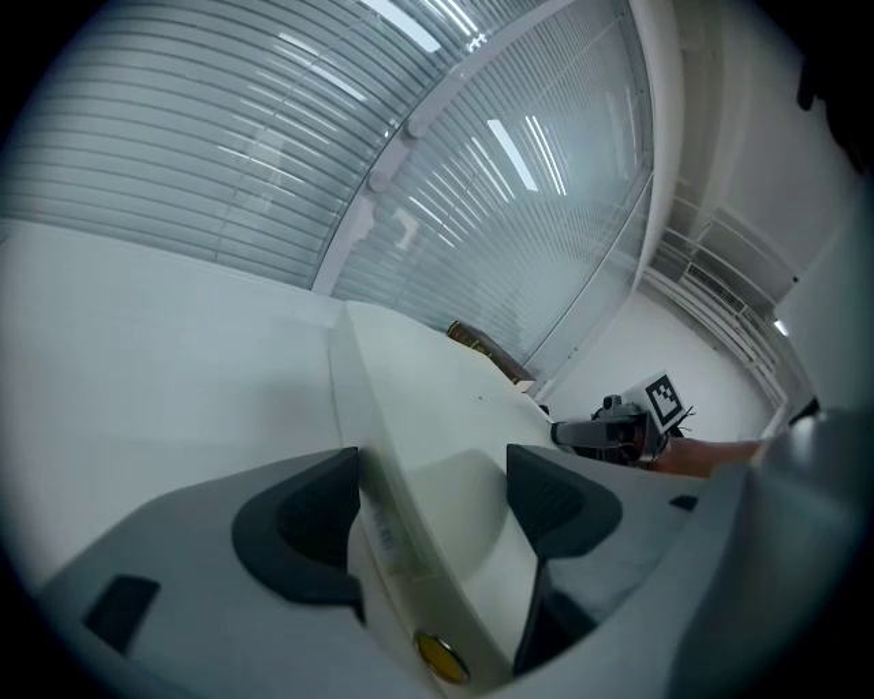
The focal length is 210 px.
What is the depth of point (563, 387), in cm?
289.0
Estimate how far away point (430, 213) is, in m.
0.341
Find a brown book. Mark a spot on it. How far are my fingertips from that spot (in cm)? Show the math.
Where the fingertips would meet: at (451, 443), depth ≈ 11.0 cm
Brown book: at (459, 331), depth ≈ 52.7 cm
Forward = object depth − fingertip depth = 52.7 − 11.0 = 41.7 cm
Right of the fingertips ≈ 4.9 cm
Down from the fingertips ≈ -10.0 cm
Distance = √(forward² + right² + down²) = √(41.7² + 4.9² + (-10.0)²) = 43.2 cm
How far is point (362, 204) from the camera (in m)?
0.257
